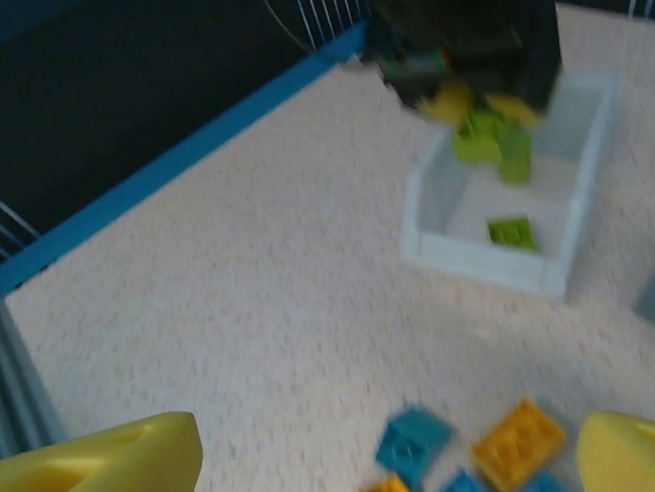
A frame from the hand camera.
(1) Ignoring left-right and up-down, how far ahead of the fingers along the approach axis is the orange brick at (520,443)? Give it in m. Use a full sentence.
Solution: The forward offset of the orange brick at (520,443) from the gripper's fingertips along the tool axis is 0.123 m.
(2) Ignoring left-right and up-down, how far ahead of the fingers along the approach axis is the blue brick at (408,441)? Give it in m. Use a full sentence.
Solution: The forward offset of the blue brick at (408,441) from the gripper's fingertips along the tool axis is 0.130 m.
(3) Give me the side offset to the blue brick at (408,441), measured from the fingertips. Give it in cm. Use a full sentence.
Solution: The off-center distance of the blue brick at (408,441) from the gripper centerline is 1.4 cm to the right.
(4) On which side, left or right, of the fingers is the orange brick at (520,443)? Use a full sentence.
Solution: Relative to my fingers, the orange brick at (520,443) is on my right.
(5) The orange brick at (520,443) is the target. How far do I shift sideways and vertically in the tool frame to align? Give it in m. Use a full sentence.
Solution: Move the gripper 0.078 m to the right and 0.137 m down.
